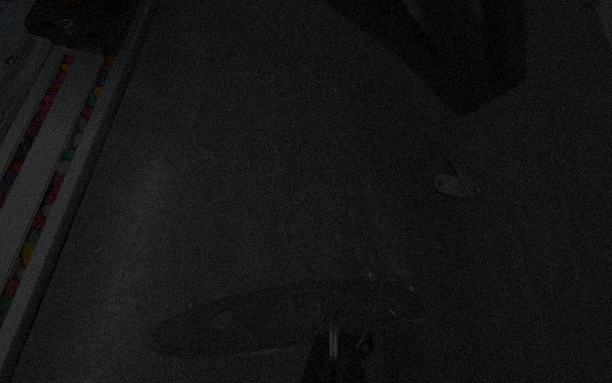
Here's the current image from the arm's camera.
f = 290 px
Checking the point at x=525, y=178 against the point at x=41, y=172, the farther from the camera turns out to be the point at x=525, y=178.
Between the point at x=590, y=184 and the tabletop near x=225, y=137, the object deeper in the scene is the point at x=590, y=184.
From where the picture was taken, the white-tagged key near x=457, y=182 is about 313 millimeters away.
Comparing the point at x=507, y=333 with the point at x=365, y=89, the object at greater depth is the point at x=365, y=89.
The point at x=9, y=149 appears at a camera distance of 246 millimeters.
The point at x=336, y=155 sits 297 millimeters from the camera.
